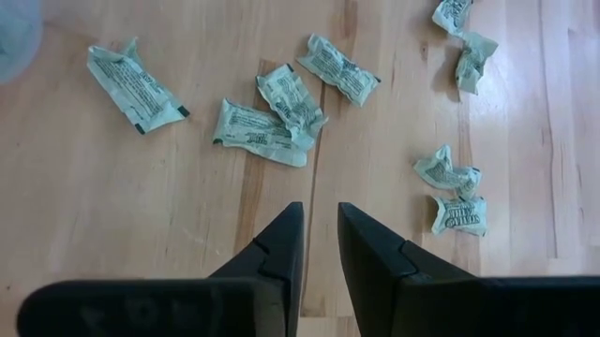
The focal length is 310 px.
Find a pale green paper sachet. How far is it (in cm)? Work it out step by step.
Location: (284, 92)
Edges: (271, 72), (316, 139)
Span in pixels = sqrt((316 - 271)^2 + (139 - 72)^2) = 81 px
Actual span ≈ 4.9 cm
Depth = focal length * actual span / span in pixels = 310 * 4.9 / 81 = 18.8 cm
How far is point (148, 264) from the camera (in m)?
0.158
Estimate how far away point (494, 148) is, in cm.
25.2
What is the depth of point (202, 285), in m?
0.036
